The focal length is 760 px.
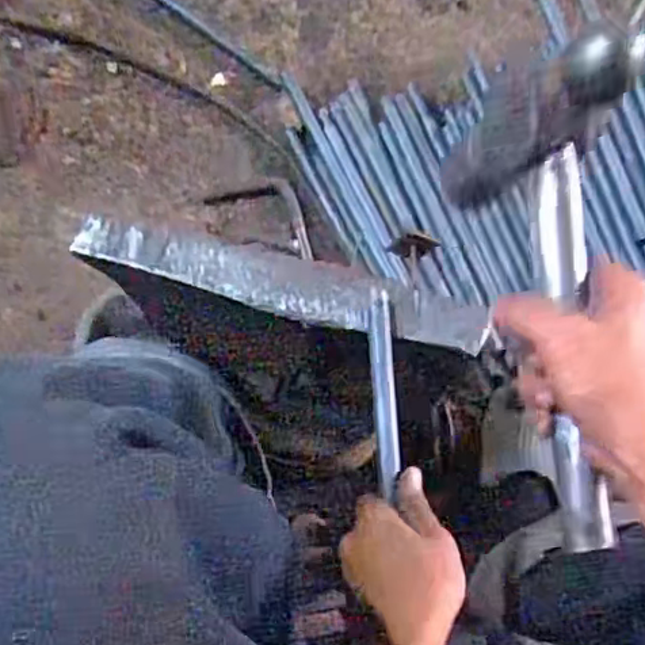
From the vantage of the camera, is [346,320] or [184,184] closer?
[346,320]

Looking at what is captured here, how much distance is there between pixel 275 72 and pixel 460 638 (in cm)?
73.6

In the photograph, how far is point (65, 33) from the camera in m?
1.014

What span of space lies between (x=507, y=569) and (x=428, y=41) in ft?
2.212

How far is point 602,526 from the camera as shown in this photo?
1.350 feet

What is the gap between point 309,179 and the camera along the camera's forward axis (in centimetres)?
98.7

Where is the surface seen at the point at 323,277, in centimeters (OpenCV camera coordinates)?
(-0.1, -2.8, 57.4)

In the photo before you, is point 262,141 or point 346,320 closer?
point 346,320

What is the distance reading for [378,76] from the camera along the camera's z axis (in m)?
1.047

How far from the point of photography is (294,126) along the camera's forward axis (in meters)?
1.010

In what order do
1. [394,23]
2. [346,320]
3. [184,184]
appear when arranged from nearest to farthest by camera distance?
[346,320]
[184,184]
[394,23]

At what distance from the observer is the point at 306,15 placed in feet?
3.557

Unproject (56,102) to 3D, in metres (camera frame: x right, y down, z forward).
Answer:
(-0.325, -0.256, 0.984)

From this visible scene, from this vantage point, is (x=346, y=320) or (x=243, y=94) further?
(x=243, y=94)

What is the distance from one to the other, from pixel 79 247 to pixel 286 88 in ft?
1.731

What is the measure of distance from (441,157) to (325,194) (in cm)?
14.5

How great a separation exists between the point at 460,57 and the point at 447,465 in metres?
0.517

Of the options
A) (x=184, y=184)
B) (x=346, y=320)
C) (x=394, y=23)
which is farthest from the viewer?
(x=394, y=23)

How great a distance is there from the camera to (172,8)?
104.9 centimetres

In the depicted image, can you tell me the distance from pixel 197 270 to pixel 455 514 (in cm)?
49.5

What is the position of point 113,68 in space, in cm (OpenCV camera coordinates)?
(-26.1, -30.1, 101.2)

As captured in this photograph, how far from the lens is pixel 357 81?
1.042 meters

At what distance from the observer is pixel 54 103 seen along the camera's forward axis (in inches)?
38.71
